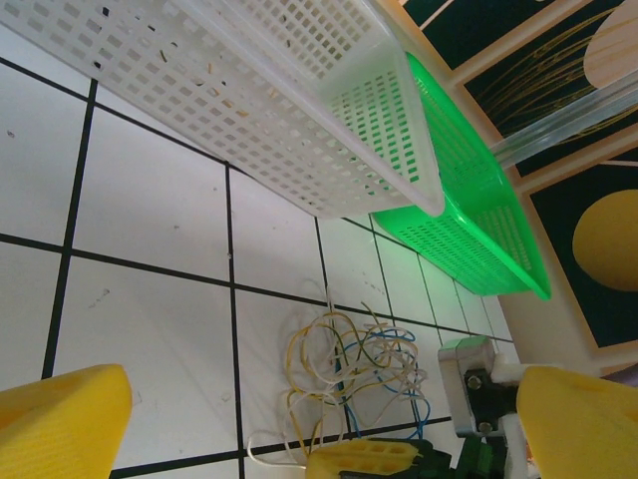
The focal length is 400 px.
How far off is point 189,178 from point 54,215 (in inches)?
3.68

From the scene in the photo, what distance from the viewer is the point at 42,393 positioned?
75 millimetres

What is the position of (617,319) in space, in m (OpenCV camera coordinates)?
(0.499, 0.129, 0.648)

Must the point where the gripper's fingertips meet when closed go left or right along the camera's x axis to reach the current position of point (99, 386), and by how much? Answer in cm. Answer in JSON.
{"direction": "left", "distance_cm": 4.7}

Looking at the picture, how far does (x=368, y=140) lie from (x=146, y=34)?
24.3cm

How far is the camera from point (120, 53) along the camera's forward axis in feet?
0.69

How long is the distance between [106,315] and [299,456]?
0.15 m

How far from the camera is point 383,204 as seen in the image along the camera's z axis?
12.52 inches

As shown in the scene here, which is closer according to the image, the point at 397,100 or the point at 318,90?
the point at 397,100

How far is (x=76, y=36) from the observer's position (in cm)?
20.7

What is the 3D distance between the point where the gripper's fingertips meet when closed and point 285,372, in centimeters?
18.2

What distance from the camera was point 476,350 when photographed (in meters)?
0.18

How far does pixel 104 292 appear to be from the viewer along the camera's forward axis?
197 mm

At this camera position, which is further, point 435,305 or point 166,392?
point 435,305

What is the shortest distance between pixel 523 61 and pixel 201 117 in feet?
1.99

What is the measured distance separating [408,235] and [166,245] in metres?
0.30

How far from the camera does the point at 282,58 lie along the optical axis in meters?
0.43

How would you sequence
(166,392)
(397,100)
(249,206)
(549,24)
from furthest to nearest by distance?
1. (549,24)
2. (397,100)
3. (249,206)
4. (166,392)

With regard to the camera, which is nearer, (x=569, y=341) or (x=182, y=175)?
(x=182, y=175)

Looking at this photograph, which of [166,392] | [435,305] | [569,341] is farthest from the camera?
[569,341]

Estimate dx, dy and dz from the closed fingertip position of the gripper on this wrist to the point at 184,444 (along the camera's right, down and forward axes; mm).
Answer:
(-68, 68, 103)

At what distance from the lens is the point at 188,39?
194mm

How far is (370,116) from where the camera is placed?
1.361 feet

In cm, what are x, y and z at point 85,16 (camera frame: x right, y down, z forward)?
(-11.5, -11.2, 19.4)

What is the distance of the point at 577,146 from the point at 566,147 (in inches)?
0.73

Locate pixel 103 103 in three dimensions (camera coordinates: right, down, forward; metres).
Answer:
(-0.132, -0.086, 0.242)

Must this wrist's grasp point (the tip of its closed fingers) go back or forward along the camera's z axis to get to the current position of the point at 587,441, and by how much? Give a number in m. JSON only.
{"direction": "back", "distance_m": 0.022}
